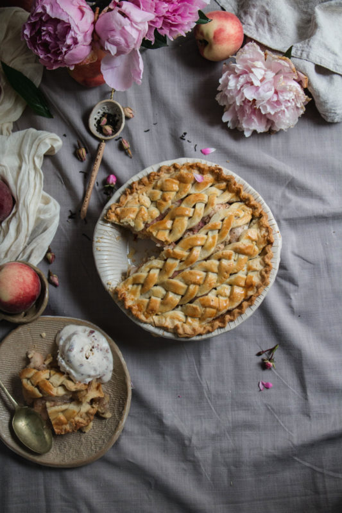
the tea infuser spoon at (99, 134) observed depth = 96.6 centimeters
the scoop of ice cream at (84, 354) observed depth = 89.6 centimeters
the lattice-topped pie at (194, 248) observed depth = 88.7 centimeters
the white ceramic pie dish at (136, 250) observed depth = 95.3 centimeters
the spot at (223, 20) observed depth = 93.1 centimeters
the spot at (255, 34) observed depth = 96.6 centimeters
